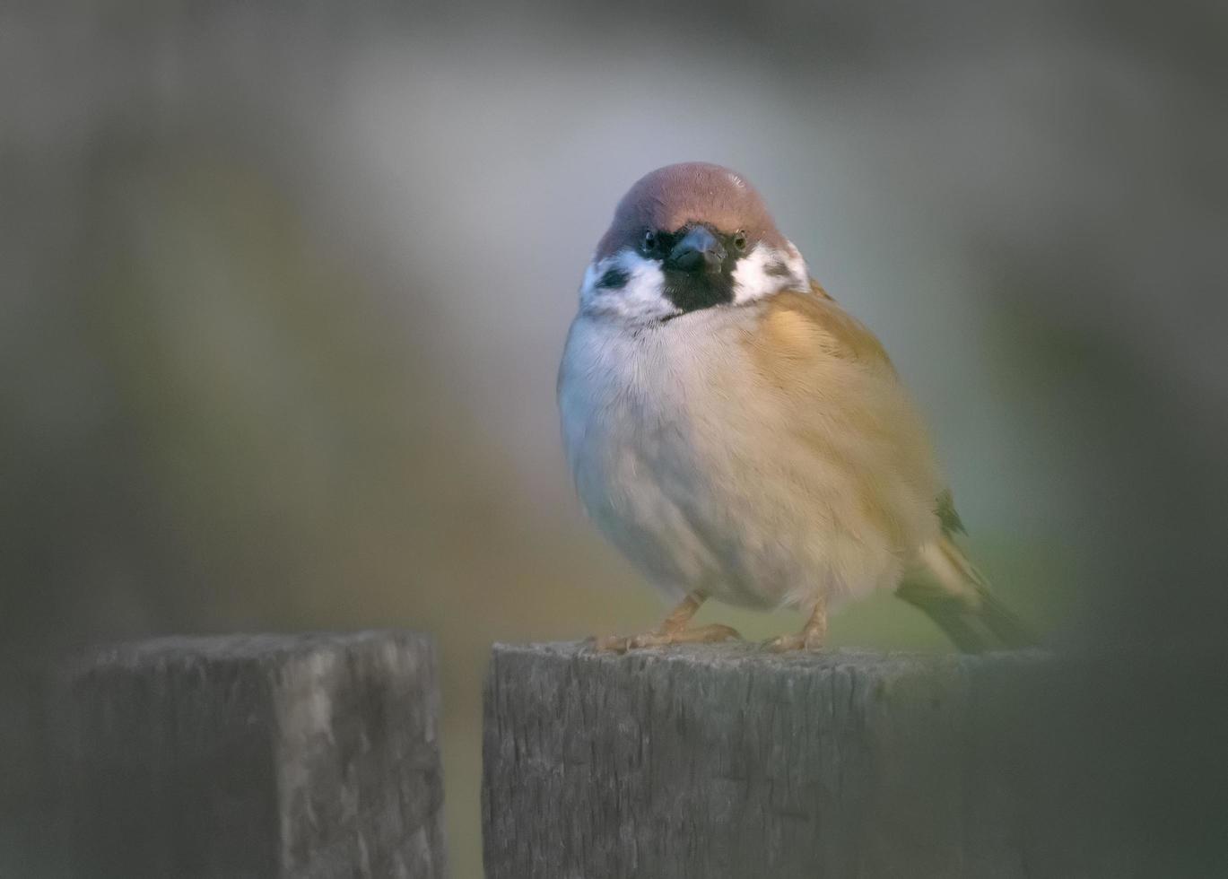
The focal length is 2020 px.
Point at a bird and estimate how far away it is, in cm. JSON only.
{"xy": [753, 427], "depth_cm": 27.9}
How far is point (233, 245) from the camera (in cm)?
35.9
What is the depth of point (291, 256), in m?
0.361
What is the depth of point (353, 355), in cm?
35.0
